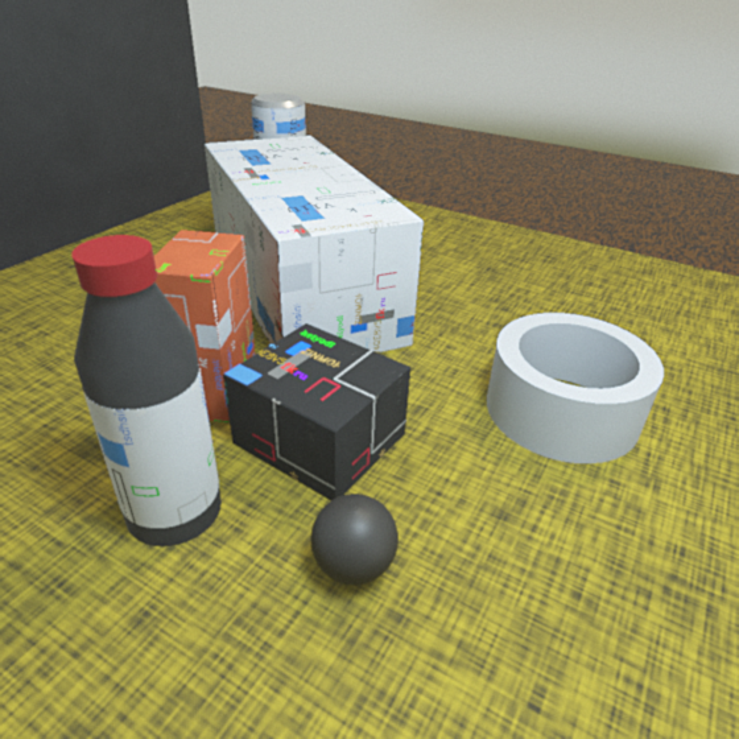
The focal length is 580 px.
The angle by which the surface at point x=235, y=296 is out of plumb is 0 deg.
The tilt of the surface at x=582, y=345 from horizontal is 90 deg.
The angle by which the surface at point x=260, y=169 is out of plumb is 90 deg.
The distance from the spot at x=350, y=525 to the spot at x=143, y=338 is 12 centimetres.
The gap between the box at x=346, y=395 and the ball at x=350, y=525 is 2 centimetres.
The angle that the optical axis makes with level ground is 35 deg.
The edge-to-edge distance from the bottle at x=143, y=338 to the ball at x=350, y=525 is 6 centimetres.
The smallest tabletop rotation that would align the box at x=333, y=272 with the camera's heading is 25 deg.
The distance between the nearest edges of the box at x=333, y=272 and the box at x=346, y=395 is 2 centimetres.
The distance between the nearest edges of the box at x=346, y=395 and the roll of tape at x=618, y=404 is 6 centimetres.
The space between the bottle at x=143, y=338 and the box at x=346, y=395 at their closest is 3 centimetres.
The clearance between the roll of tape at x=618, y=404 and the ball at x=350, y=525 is 12 centimetres.
